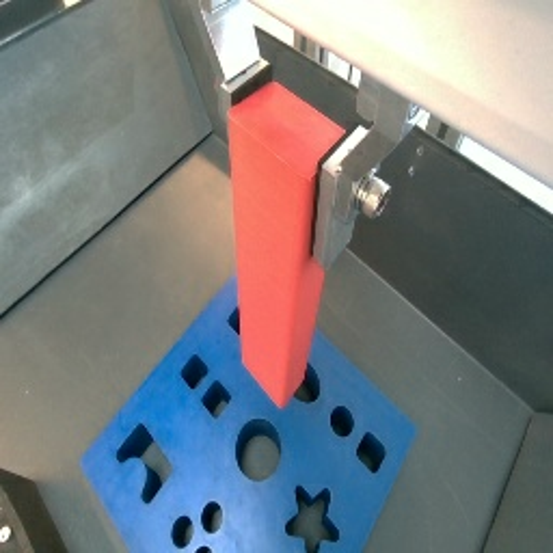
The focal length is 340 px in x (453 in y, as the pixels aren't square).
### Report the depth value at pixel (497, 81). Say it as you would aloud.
Six centimetres.

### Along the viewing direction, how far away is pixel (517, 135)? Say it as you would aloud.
Six centimetres.

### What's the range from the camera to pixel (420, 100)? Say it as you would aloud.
Seven centimetres.

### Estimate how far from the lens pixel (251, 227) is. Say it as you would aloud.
Fifteen centimetres.

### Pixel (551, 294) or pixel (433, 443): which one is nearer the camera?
Pixel (551, 294).

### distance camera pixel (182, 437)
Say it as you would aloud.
Thirty-two centimetres.

